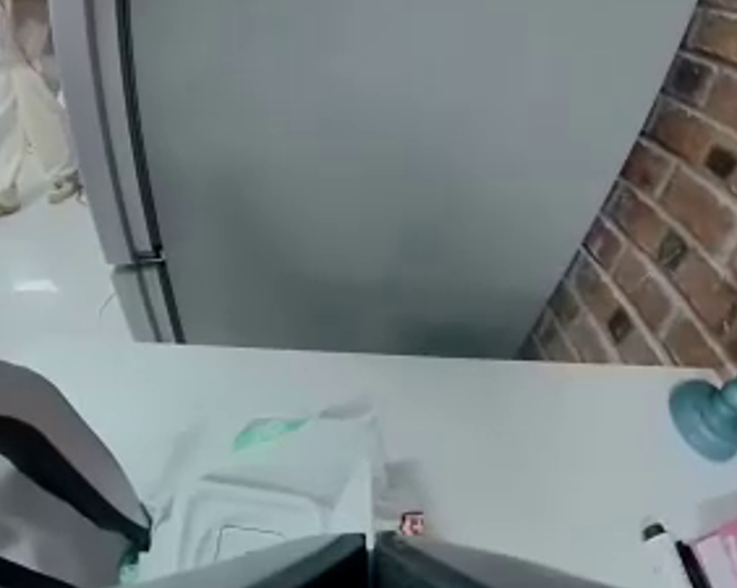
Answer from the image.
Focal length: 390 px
How far apart are pixel (560,270) and pixel (283,179) in real space, point to point, in centimeters? A rough figure will do.
About 35 centimeters, straight-line.
If I'm looking through this camera, how far away is pixel (283,179), in centimeters? A rough figure will do.
Approximately 37 centimeters.
Pick the nearer of pixel (37,346) and pixel (301,202).
pixel (37,346)
How far into the scene is pixel (395,314), counting from the camera, in centimeters? A rough figure will do.
50 centimeters, roughly.
camera to pixel (560,270) distance pls
Use centimeters. A rough figure will do.
Pixel (560,270) sits about 48 centimeters away.
Of pixel (139,361) and pixel (301,218), which sits deeper in the scene?
Pixel (301,218) sits farther back.
What is the distance between pixel (395,314) and pixel (37,346), measured point to point, in centimeters? A rough figure will do.
Just about 38 centimeters.
